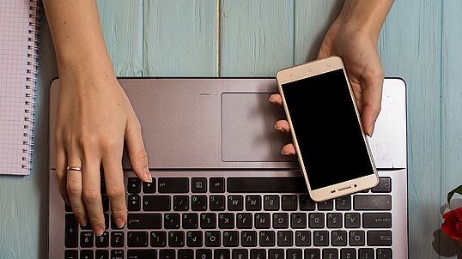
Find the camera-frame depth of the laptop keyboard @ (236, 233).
roughly 0.844 m

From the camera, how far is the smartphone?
roughly 0.824 m

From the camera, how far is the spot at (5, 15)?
roughly 0.863 m

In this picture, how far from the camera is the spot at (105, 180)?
roughly 0.816 m

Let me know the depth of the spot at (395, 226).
roughly 0.844 m

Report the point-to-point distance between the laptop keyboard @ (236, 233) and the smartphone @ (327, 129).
roughly 0.143 m

